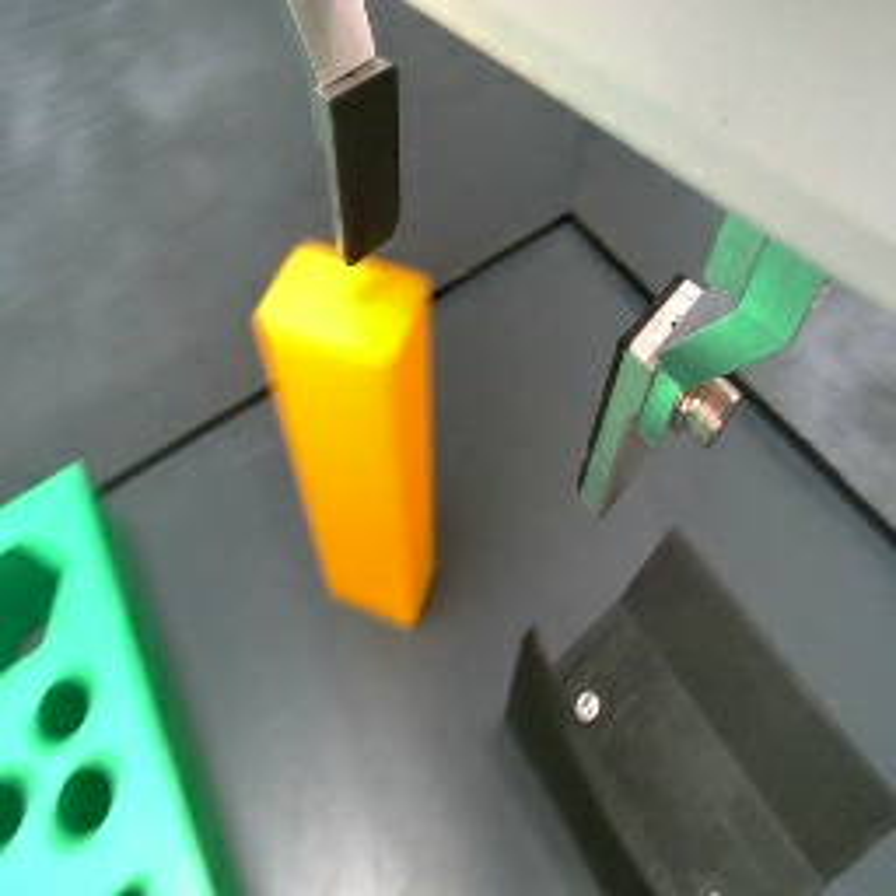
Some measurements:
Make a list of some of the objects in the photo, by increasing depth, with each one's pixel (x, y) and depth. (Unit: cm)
- orange rectangular block: [344, 348]; 17.0 cm
- green block with holes: [103, 792]; 22.4 cm
- black metal bracket: [673, 740]; 25.3 cm

